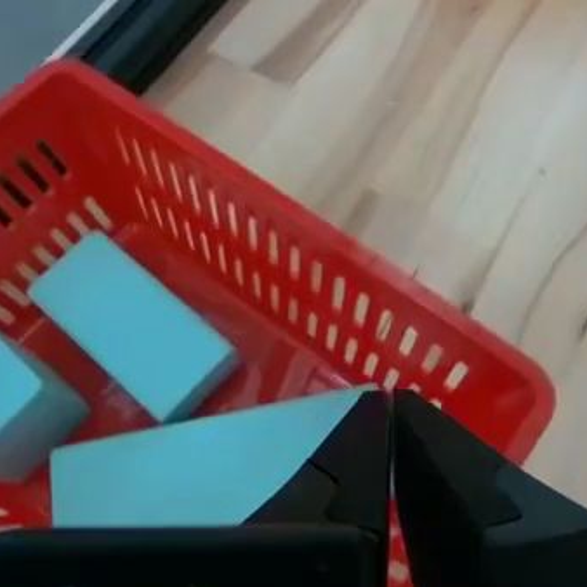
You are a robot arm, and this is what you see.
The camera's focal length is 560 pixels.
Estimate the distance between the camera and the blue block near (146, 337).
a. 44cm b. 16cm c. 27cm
b
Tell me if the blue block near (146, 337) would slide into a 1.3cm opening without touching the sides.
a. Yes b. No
b
